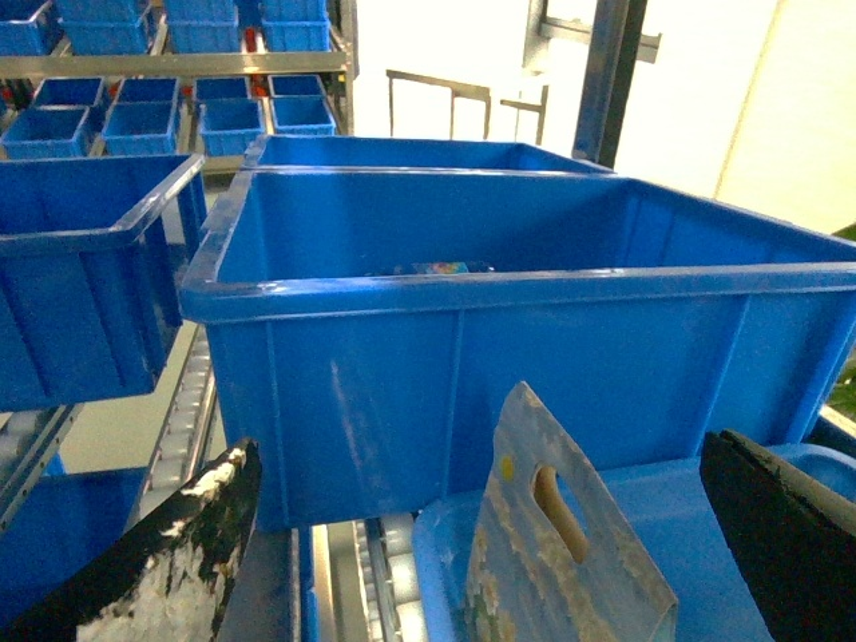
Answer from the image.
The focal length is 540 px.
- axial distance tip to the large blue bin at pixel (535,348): 0.188 meters.
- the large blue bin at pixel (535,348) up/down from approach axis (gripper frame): Down by 0.097 meters.
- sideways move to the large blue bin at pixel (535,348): Right by 0.047 meters.
